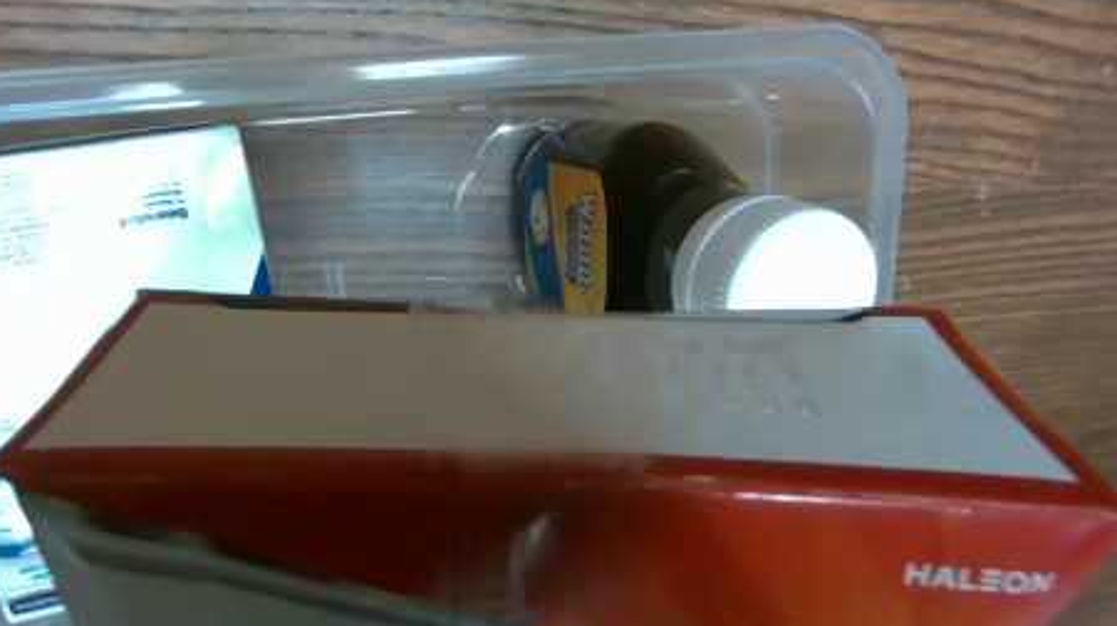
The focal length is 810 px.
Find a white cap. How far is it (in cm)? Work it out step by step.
Position in the image: (773, 253)
Opposite edges: (679, 253), (873, 253)
Apparent size = 873 - 679 = 194 px
Real size: about 3.2 cm
Depth = focal length * real size / apparent size = 810 * 3.2 / 194 = 13.4 cm
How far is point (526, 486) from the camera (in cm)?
4.7
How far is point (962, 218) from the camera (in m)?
0.271
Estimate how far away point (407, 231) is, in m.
0.230
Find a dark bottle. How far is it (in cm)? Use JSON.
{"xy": [652, 236], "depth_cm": 15.8}
